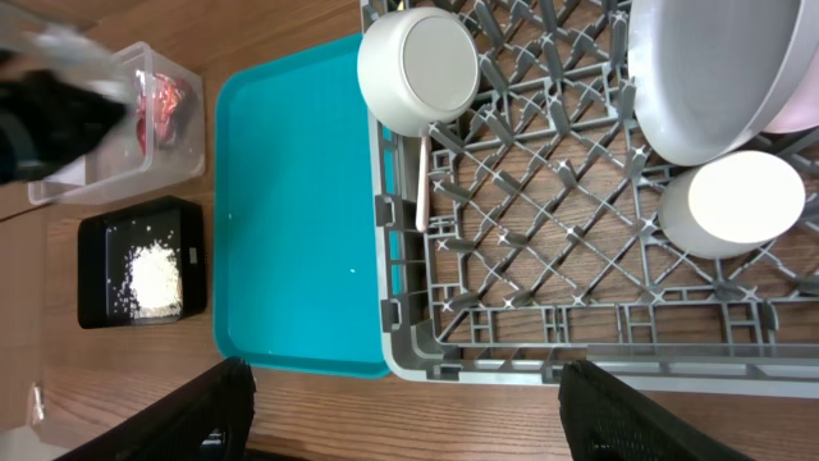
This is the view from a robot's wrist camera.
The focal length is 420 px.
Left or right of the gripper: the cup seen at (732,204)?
Right.
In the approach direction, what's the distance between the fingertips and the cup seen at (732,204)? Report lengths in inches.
6.5 inches.
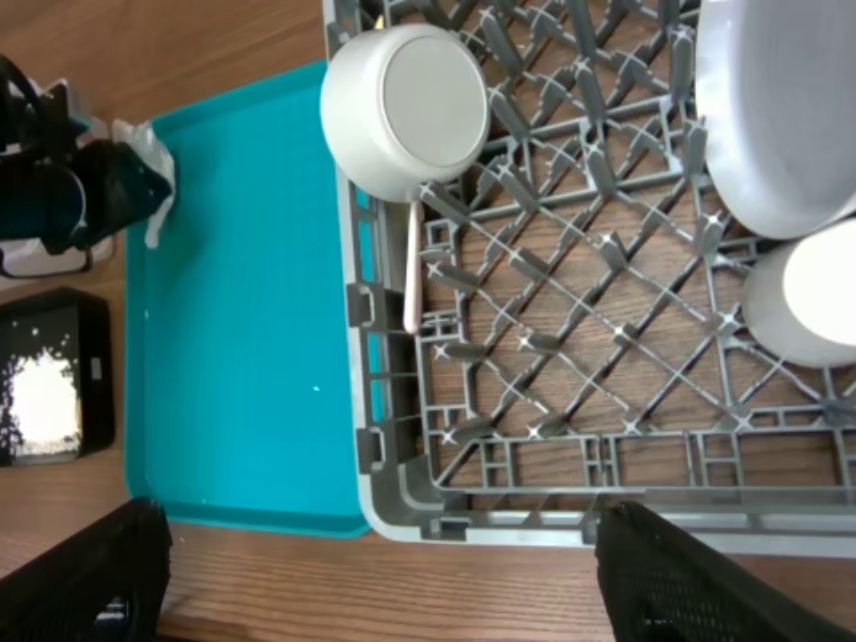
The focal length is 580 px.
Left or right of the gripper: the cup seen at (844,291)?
Right.
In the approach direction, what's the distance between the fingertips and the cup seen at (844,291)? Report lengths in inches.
6.5 inches.
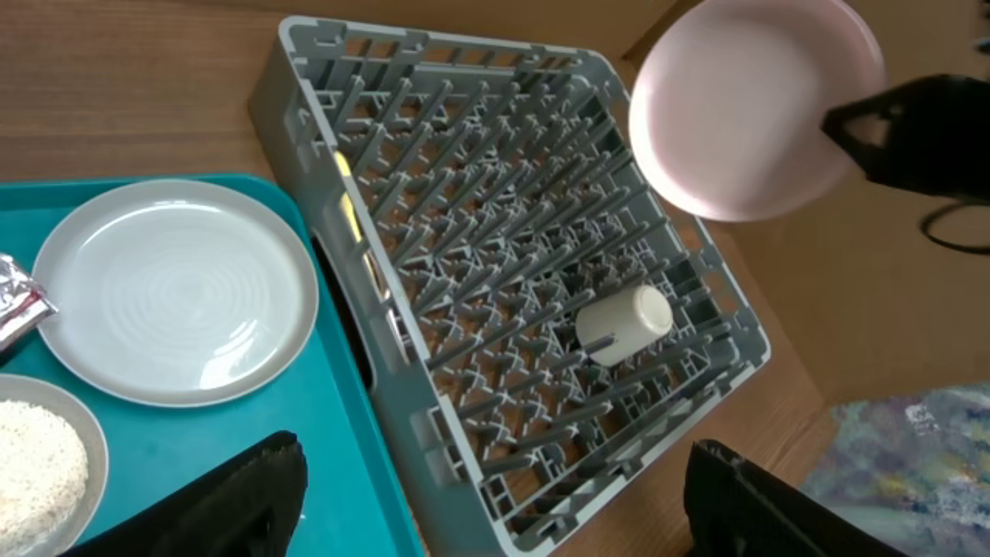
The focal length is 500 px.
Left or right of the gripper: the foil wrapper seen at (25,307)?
Left.
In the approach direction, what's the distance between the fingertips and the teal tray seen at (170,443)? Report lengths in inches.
7.5 inches.
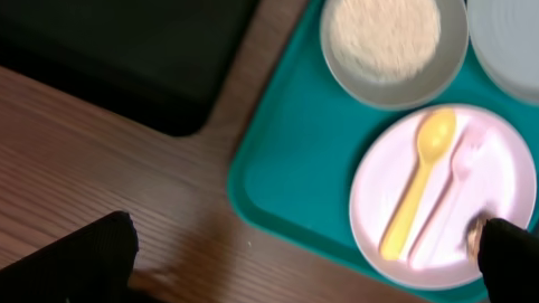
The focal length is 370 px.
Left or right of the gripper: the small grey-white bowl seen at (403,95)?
Right.
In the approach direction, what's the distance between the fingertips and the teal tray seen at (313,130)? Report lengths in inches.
8.9 inches.
